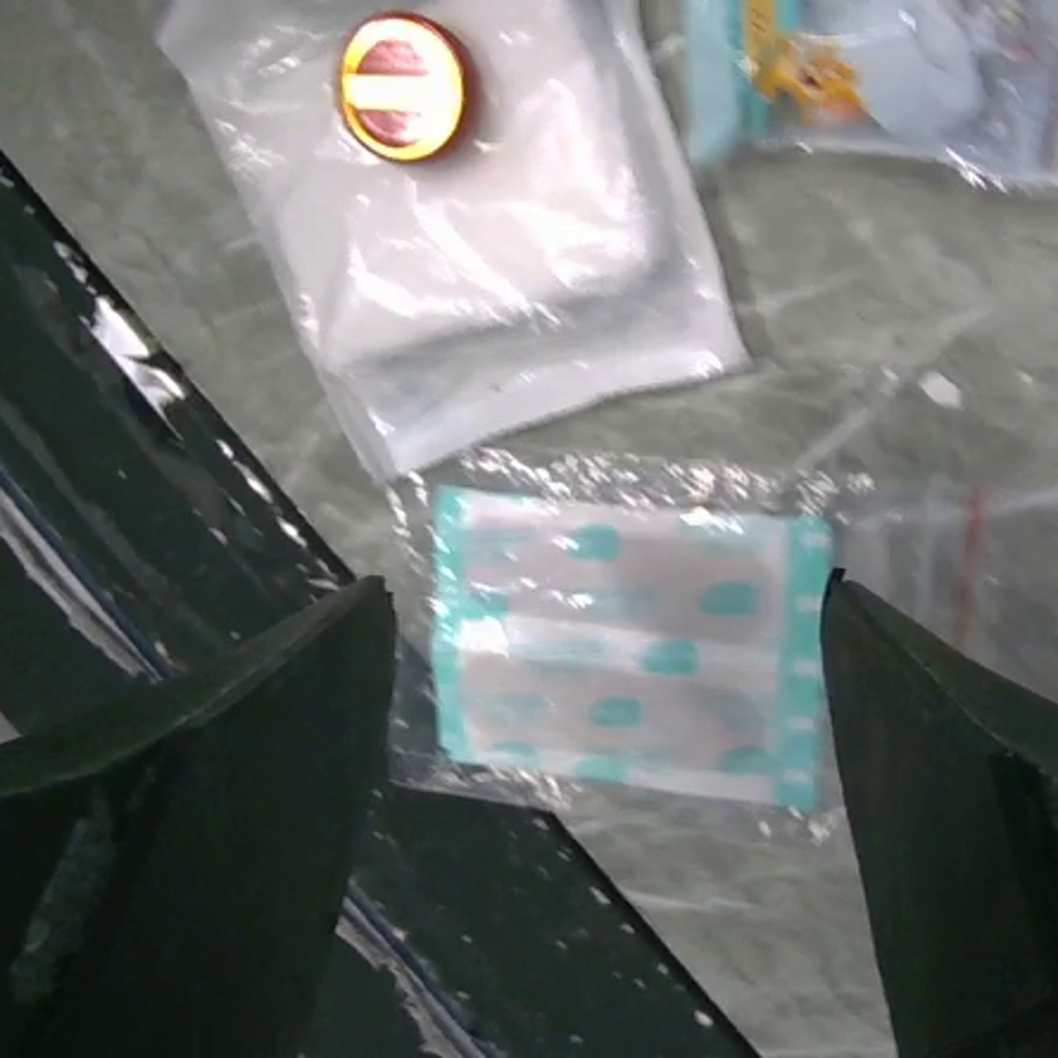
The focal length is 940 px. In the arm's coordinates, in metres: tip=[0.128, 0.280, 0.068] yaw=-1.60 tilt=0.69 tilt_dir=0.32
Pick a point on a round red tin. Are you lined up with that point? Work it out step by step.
Round red tin: at (405, 89)
Where the gripper would land, going straight down: (688, 512)
Offset right in the image ≈ -0.046 m
Offset up in the image ≈ 0.084 m
Image right, in the arm's axes = (cos(yaw), sin(yaw)) = (cos(-1.60), sin(-1.60)) = (-0.029, -1.000)
Image up, in the arm's axes = (-sin(yaw), cos(yaw)) = (1.000, -0.029)
Move = offset right × image right + offset up × image up = -0.046 × (-0.029, -1.000) + 0.084 × (1.000, -0.029) = (0.085, 0.044) m
Goal = tip + move = (0.128, 0.280) + (0.085, 0.044) = (0.213, 0.324) m
Length of the move = √(0.085² + 0.044²) = 0.096 m
Lined up (within 0.02 m)? 0.096 ≥ 0.02, so no
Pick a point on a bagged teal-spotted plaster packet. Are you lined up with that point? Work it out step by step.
Bagged teal-spotted plaster packet: at (628, 643)
Where the gripper would land, going straight down: (688, 512)
Offset right in the image ≈ -0.013 m
Offset up in the image ≈ -0.029 m
Image right, in the arm's axes = (cos(yaw), sin(yaw)) = (cos(-1.60), sin(-1.60)) = (-0.029, -1.000)
Image up, in the arm's axes = (-sin(yaw), cos(yaw)) = (1.000, -0.029)
Move = offset right × image right + offset up × image up = -0.013 × (-0.029, -1.000) + (-0.029) × (1.000, -0.029) = (-0.029, 0.014) m
Goal = tip + move = (0.128, 0.280) + (-0.029, 0.014) = (0.099, 0.294) m
Length of the move = √((-0.029)² + 0.014²) = 0.032 m
Lined up (within 0.02 m)? 0.032 ≥ 0.02, so no
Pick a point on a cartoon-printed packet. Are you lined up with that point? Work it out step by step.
Cartoon-printed packet: at (956, 36)
Where the gripper would land, going straight down: (688, 512)
Offset right in the image ≈ 0.048 m
Offset up in the image ≈ 0.087 m
Image right, in the arm's axes = (cos(yaw), sin(yaw)) = (cos(-1.60), sin(-1.60)) = (-0.029, -1.000)
Image up, in the arm's axes = (-sin(yaw), cos(yaw)) = (1.000, -0.029)
Move = offset right × image right + offset up × image up = 0.048 × (-0.029, -1.000) + 0.087 × (1.000, -0.029) = (0.086, -0.051) m
Goal = tip + move = (0.128, 0.280) + (0.086, -0.051) = (0.214, 0.229) m
Length of the move = √(0.086² + (-0.051)²) = 0.100 m
Lined up (within 0.02 m)? 0.100 ≥ 0.02, so no
